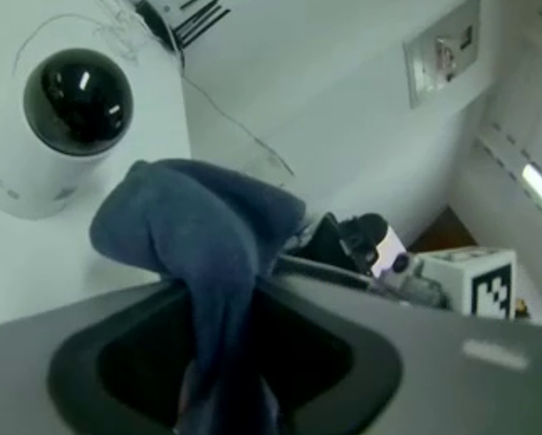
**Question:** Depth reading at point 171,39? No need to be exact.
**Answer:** Point 171,39 is at a depth of 22 inches.

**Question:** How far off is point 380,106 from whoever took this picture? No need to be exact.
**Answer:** From where the picture was taken, point 380,106 is about 47 inches away.

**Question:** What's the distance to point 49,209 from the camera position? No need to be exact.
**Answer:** Point 49,209 has a depth from the camera of 5 inches.

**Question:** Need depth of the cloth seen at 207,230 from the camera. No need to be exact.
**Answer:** The camera sees the cloth seen at 207,230 at a depth of 4 inches.

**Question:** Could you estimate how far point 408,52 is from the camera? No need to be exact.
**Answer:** From the lens, point 408,52 is about 39 inches away.

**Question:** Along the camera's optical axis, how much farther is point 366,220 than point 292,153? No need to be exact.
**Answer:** How much farther point 366,220 is than point 292,153 from the camera: 10 inches.

